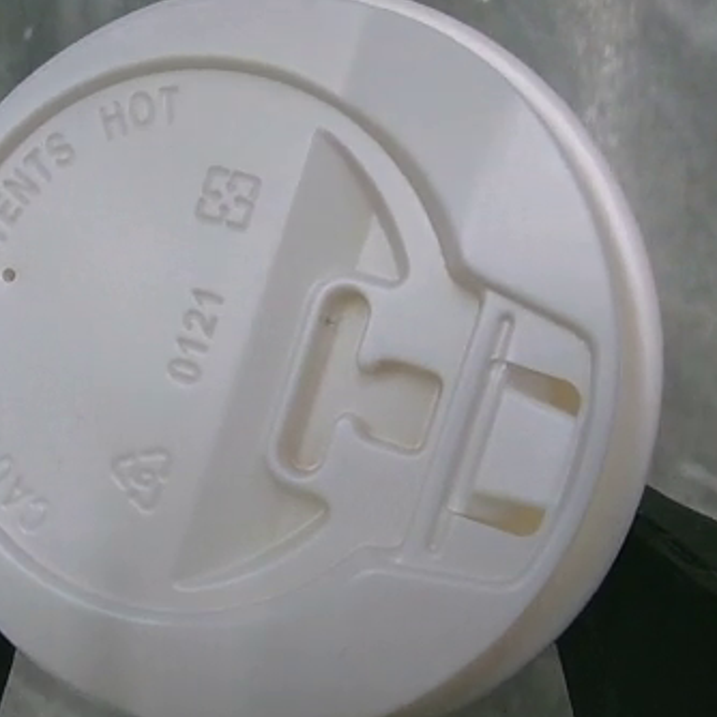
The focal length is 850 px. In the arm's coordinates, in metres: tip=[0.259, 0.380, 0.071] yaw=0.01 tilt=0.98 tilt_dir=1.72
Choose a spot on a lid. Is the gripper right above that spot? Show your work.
Lid: at (282, 353)
Going straight down, the gripper lands at: (286, 452)
Gap right in the image ≈ 0.015 m
Gap up in the image ≈ 0.012 m
Image right, in the arm's axes = (cos(yaw), sin(yaw)) = (cos(0.01), sin(0.01)) = (1.000, 0.010)
Image up, in the arm's axes = (-sin(yaw), cos(yaw)) = (-0.010, 1.000)
Move = gap right · image right + gap up · image up = 0.015 · (1.000, 0.010) + 0.012 · (-0.010, 1.000) = (0.015, 0.012) m
Goal = tip + move = (0.259, 0.380) + (0.015, 0.012) = (0.274, 0.392) m
Distance to move = √(0.015² + 0.012²) = 0.019 m
Lined up (within 0.02 m)? 0.019 < 0.02, so yes
